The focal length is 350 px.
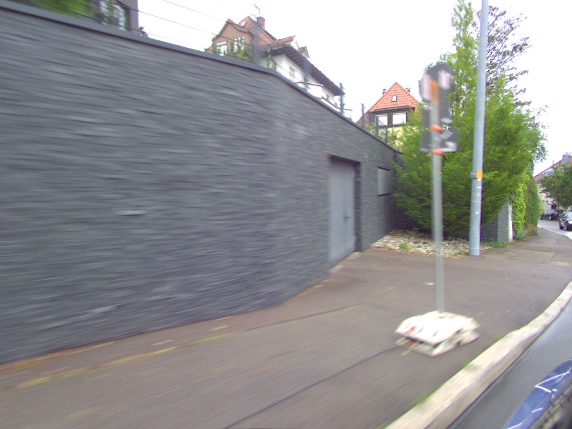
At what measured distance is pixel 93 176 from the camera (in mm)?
3104

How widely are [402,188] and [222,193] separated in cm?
1104

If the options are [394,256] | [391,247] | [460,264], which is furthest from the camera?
[391,247]

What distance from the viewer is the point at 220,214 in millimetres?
4096

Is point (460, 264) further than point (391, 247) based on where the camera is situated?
No

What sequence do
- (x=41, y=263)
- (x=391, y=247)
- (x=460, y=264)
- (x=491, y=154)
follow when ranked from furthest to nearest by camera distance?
(x=491, y=154) → (x=391, y=247) → (x=460, y=264) → (x=41, y=263)

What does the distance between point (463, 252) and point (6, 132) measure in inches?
430

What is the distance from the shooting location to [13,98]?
2698 mm

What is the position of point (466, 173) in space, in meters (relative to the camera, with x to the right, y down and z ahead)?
(6.03, -1.31, 12.31)

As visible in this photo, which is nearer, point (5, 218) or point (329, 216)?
point (5, 218)

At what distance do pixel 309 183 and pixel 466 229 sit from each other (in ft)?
29.3

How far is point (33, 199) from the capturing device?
9.15 ft

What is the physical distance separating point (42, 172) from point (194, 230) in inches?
59.9

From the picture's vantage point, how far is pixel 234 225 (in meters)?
4.22

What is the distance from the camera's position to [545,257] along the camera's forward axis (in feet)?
36.3

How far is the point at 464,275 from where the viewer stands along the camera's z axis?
7.54 meters

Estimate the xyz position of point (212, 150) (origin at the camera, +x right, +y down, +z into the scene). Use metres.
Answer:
(-0.83, -0.69, 3.94)

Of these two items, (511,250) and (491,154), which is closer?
(491,154)

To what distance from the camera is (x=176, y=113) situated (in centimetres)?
366

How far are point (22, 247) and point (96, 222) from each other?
60cm

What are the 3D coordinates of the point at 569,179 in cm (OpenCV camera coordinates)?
(3708, -445, 4924)

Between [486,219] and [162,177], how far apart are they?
11607mm

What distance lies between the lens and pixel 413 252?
985 cm
